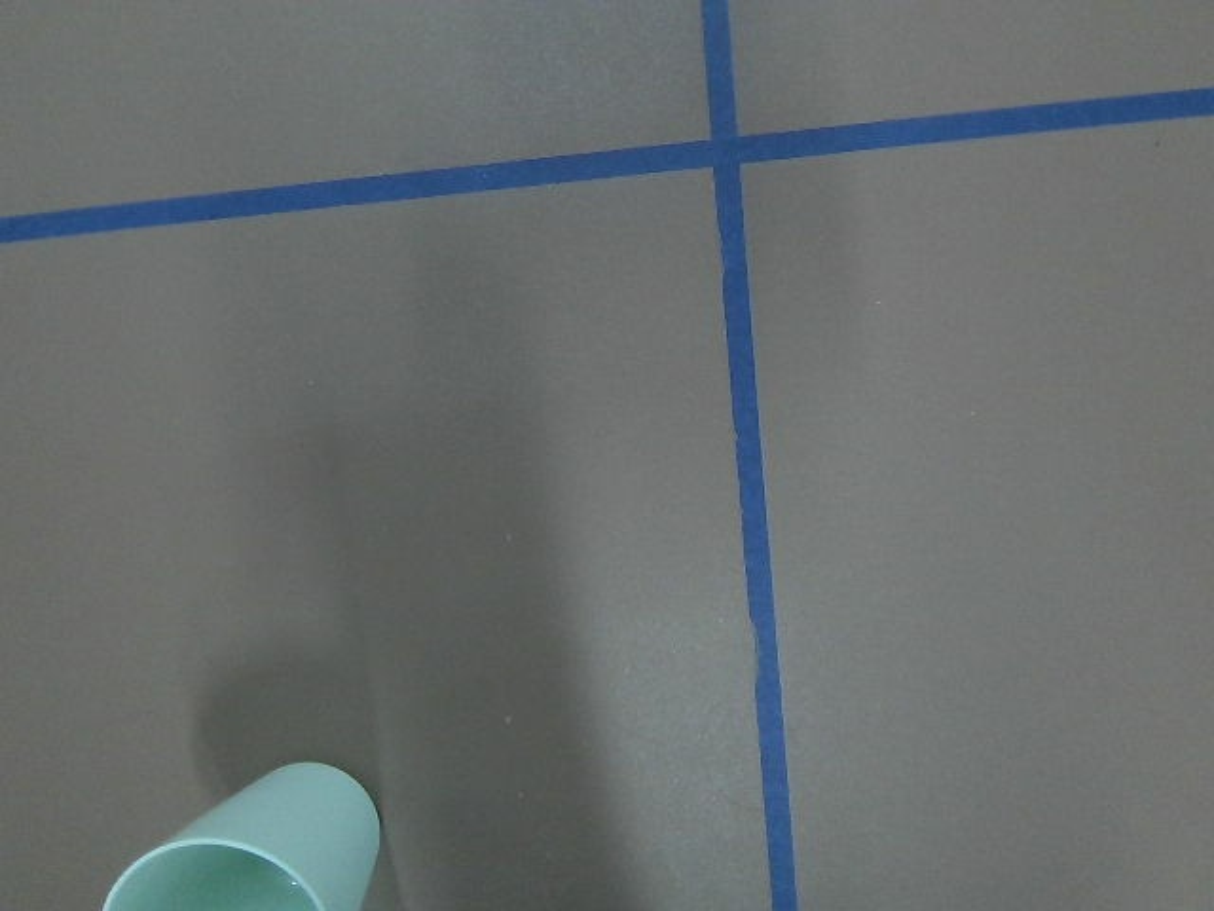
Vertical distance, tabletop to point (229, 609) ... 0.000 m
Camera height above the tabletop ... 0.341 m
